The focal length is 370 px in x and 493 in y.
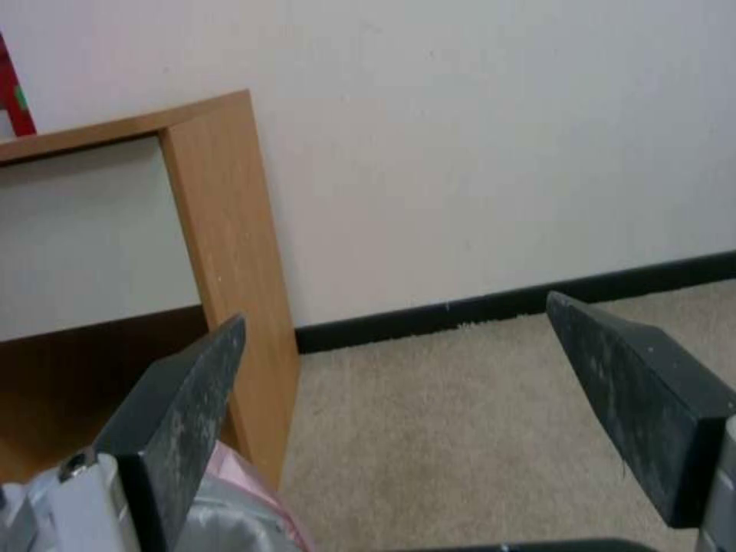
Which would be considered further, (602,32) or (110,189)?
(602,32)

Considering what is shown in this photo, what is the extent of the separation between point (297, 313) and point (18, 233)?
51.9cm

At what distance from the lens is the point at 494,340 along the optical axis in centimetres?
84.3

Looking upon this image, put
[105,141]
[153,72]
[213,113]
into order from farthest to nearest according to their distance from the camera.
[153,72]
[213,113]
[105,141]

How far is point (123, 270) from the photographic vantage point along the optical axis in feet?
1.424

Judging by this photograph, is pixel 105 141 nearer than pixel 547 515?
Yes

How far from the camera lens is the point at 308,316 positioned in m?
0.876

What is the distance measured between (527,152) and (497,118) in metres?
0.087

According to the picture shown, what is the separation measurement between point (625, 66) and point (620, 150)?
125 mm

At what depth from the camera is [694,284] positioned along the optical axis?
34.98 inches

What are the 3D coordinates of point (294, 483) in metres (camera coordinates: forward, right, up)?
(0.618, -0.120, -0.259)

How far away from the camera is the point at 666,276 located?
88.0 centimetres

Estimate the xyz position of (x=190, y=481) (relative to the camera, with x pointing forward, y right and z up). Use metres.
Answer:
(0.090, -0.043, -0.038)

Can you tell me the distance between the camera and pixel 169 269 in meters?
0.436

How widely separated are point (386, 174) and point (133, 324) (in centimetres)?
58.2

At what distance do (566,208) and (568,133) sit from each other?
0.123 meters

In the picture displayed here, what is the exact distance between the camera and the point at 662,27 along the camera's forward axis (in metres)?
0.704

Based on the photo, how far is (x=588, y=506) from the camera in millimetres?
529

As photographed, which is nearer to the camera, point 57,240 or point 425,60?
point 57,240

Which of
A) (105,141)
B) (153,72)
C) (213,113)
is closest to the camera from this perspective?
(105,141)

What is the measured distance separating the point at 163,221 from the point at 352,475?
0.410 meters

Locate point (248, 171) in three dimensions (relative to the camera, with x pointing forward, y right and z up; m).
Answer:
(0.621, -0.197, 0.128)

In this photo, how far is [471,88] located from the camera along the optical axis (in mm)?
726
